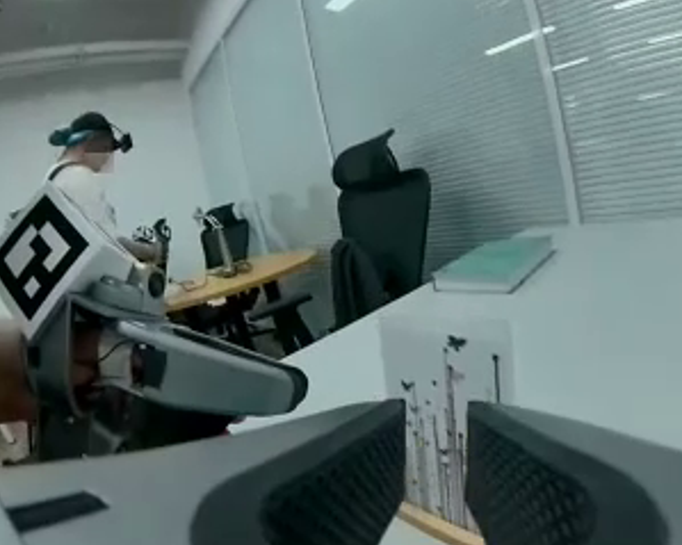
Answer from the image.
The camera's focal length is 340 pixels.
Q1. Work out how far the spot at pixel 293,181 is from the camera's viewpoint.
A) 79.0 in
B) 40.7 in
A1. A)

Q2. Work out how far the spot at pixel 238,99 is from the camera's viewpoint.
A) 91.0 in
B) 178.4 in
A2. A)

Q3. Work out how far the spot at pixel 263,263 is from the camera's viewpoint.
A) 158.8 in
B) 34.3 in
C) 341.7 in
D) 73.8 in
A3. D)

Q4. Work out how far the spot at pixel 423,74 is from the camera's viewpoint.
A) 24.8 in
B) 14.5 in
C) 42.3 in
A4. C)

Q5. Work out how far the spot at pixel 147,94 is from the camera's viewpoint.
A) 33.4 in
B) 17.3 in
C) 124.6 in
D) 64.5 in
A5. C)

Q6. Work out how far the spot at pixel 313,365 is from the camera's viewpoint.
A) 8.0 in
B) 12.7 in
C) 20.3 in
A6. C)

